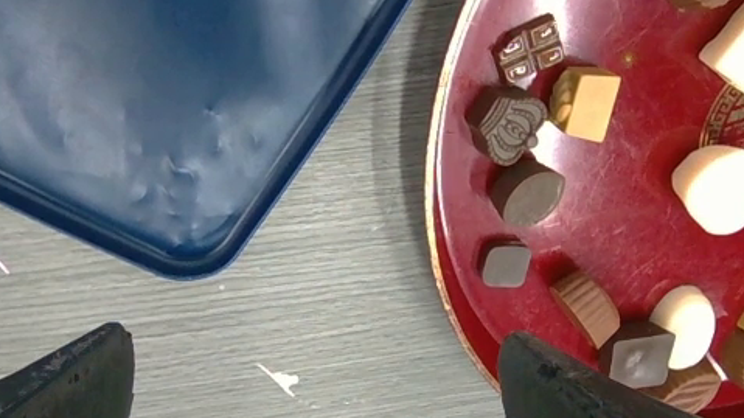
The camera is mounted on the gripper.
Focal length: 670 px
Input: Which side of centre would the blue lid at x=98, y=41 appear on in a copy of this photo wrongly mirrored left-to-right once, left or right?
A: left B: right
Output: B
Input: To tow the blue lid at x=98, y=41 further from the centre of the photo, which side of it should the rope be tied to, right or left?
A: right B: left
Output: B
